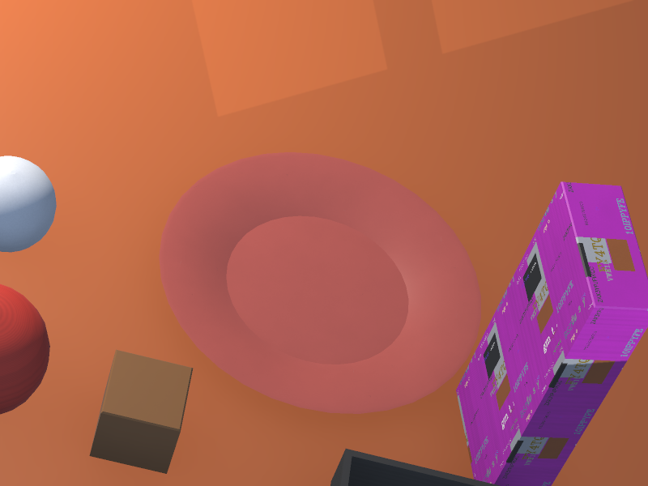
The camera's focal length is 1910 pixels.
Along the camera's viewing axis, the cube at pixel x=142, y=411 is 1.034 m out.
The plate at pixel x=320, y=283 and the spot at x=28, y=392 are 0.218 m apart.
The distance from the camera to the plate at pixel x=320, y=283 comes out to 1.175 m.
The estimated depth of the spot at x=28, y=392 from the camera is 1.036 m.
In camera coordinates, the spot at x=410, y=370 has a depth of 1.138 m.
Straight-line distance, the spot at x=464, y=308 to the cube at pixel x=142, y=411: 0.239 m.
